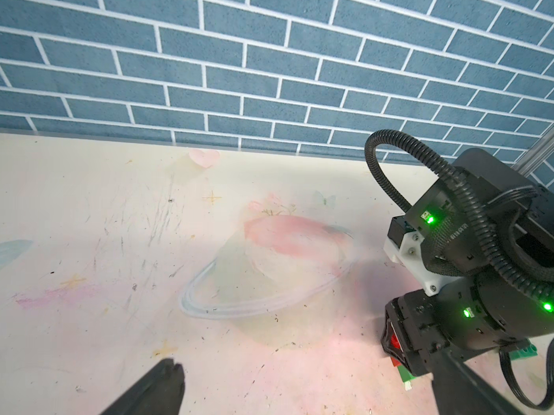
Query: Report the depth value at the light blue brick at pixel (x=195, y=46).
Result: 393 mm
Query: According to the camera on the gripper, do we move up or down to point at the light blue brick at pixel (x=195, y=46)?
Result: up
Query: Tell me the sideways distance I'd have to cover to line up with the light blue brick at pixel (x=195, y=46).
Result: 165 mm to the left
